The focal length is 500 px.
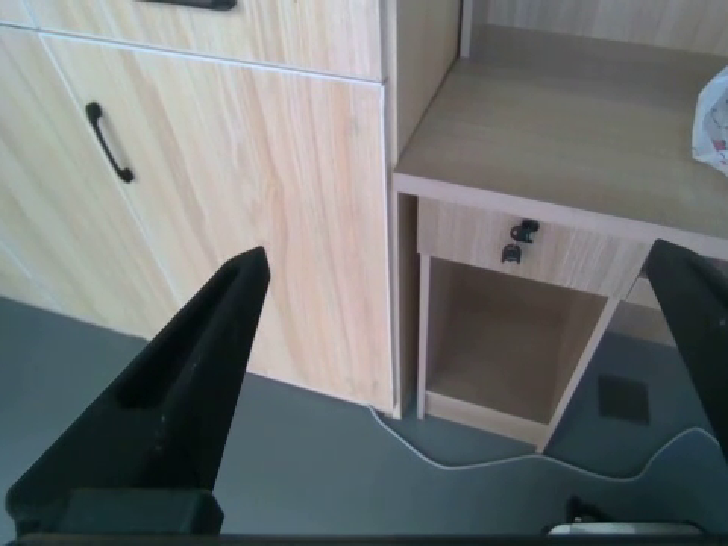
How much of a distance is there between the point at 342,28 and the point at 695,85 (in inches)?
20.45

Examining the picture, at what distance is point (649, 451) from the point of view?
0.93 meters

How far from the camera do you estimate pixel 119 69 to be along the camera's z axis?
58.9 centimetres

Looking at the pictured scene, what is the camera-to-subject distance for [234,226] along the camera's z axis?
28.19 inches

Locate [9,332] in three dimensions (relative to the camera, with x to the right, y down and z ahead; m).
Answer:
(-0.827, 0.141, 1.233)

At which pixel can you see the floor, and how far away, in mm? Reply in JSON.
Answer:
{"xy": [304, 470], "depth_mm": 973}

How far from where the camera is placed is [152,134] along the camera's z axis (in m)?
0.65

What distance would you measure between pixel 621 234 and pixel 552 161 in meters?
0.12

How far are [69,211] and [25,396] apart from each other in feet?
1.75

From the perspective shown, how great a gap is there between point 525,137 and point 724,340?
1.792 ft

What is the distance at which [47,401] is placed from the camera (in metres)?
1.11

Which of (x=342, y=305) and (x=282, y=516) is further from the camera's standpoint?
(x=282, y=516)

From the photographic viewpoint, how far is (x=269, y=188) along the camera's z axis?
0.64 meters

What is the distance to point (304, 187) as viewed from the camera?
0.62 metres

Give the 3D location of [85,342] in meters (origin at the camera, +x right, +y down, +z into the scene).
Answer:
(-0.641, 0.161, 1.201)

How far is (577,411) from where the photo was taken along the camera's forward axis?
3.241 ft

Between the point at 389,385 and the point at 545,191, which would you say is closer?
the point at 545,191
